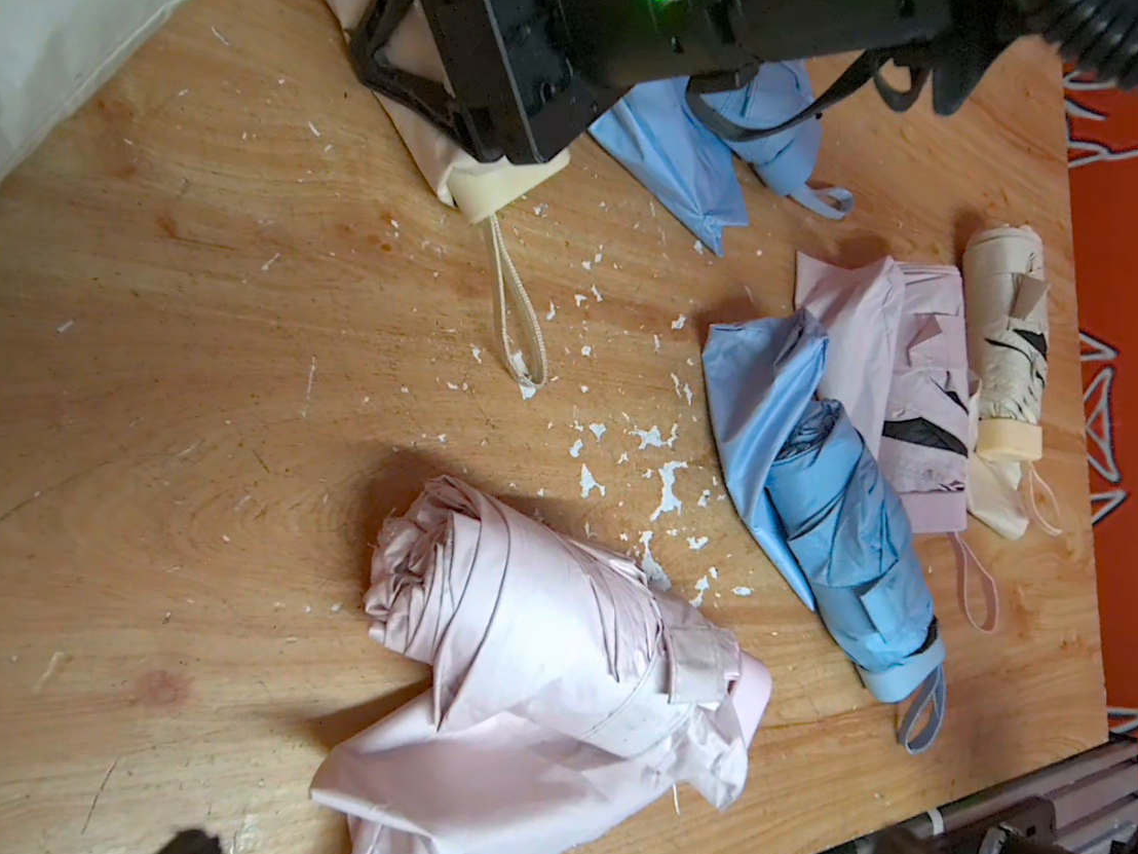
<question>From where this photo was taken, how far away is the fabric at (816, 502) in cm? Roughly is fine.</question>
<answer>The photo places the fabric at (816, 502) at a depth of 35 cm.</answer>
